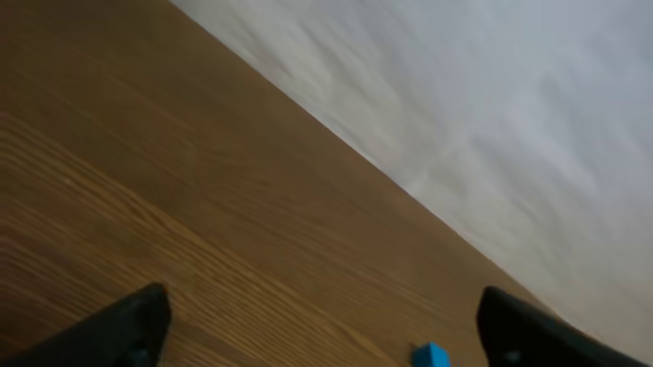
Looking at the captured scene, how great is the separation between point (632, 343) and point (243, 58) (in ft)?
3.63

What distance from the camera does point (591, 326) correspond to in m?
0.80

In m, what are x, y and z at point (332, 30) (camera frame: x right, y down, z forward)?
(0.022, -0.258, 0.552)

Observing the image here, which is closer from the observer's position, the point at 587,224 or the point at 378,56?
the point at 378,56

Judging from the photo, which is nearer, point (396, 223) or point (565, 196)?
point (396, 223)

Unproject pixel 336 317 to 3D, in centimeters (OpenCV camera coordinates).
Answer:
(1.7, 13.0, 32.3)

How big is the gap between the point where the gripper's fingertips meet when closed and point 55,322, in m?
0.17

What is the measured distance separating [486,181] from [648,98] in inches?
10.67

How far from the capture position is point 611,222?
65.1 centimetres

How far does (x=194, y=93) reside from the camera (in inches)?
16.12

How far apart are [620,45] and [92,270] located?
28.49 inches

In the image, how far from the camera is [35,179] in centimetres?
21.9

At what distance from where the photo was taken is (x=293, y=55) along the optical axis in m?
0.58

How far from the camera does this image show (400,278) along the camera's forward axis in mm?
448

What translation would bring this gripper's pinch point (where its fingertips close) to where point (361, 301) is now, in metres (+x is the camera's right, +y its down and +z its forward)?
(0.047, 0.093, 0.268)

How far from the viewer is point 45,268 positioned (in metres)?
0.19

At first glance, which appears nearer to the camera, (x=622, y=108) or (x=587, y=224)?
(x=622, y=108)

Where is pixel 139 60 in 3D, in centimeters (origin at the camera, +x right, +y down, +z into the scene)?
(-20.6, -14.2, 37.6)

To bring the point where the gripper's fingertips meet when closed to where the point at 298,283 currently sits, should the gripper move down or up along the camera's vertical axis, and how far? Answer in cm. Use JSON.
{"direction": "down", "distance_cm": 6.0}

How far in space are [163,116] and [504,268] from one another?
0.76 metres

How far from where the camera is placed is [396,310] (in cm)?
39.5

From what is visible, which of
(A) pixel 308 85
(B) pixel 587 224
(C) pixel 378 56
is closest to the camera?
(C) pixel 378 56

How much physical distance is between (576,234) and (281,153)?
64.3cm

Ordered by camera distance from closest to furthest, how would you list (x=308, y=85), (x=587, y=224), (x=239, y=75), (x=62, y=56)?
(x=62, y=56)
(x=239, y=75)
(x=308, y=85)
(x=587, y=224)

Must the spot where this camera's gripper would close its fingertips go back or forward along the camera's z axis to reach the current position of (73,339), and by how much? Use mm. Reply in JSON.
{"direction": "back", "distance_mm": 30}

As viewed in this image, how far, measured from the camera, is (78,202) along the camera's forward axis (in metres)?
0.23

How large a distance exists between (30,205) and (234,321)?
15.5cm
